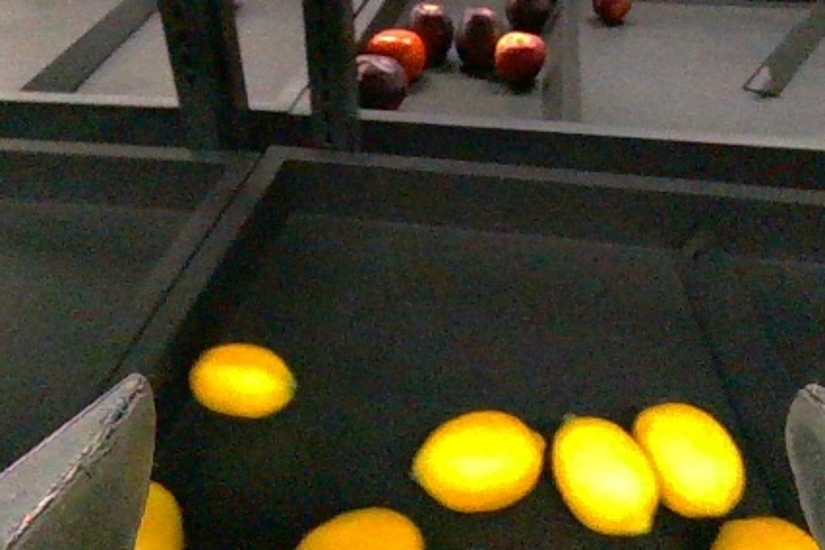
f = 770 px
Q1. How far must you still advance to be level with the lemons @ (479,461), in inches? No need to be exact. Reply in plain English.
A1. The approach-axis offset between the TCP and the lemons @ (479,461) is 12 inches.

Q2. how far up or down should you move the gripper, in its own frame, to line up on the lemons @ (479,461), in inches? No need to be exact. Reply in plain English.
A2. The up/down move of the end effector in its own frame that lines it up with the lemons @ (479,461) is 13 inches down.

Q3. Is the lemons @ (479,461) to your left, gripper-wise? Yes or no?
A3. no

